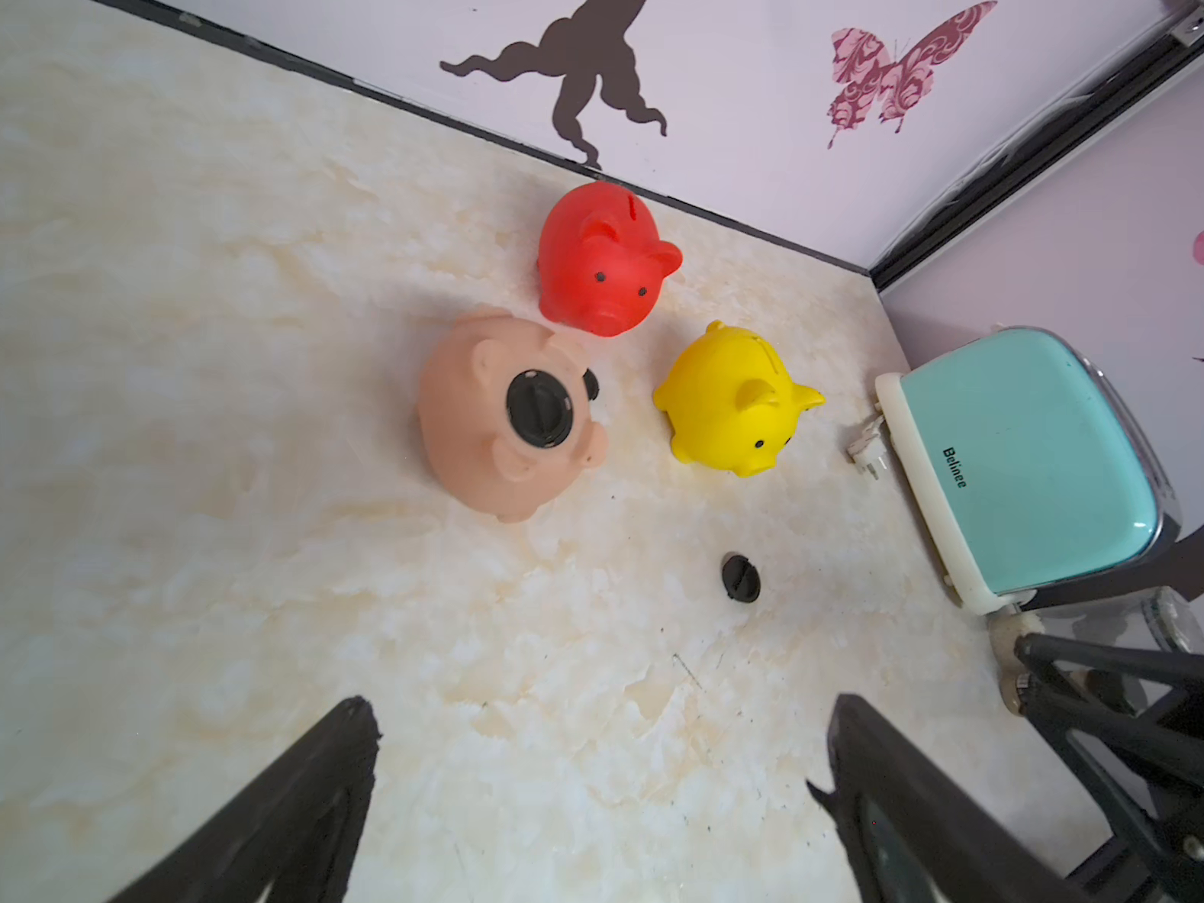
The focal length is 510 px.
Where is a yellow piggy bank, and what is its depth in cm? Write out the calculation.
Pixel: (730, 398)
Endpoints: (686, 462), (774, 351)
Size in pixels = √((774 - 686)² + (462 - 351)²) = 142 px
Physical size ≈ 11.2 cm
Distance = focal length · physical size / size in pixels = 510 · 11.2 / 142 = 40.2 cm
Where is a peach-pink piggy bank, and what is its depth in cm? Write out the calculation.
Pixel: (511, 433)
Endpoints: (450, 332), (564, 488)
Size in pixels = √((564 - 450)² + (488 - 332)²) = 193 px
Physical size ≈ 10.7 cm
Distance = focal length · physical size / size in pixels = 510 · 10.7 / 193 = 28.3 cm
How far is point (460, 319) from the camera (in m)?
0.409
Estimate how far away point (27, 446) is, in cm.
25.3
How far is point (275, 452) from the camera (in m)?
0.305
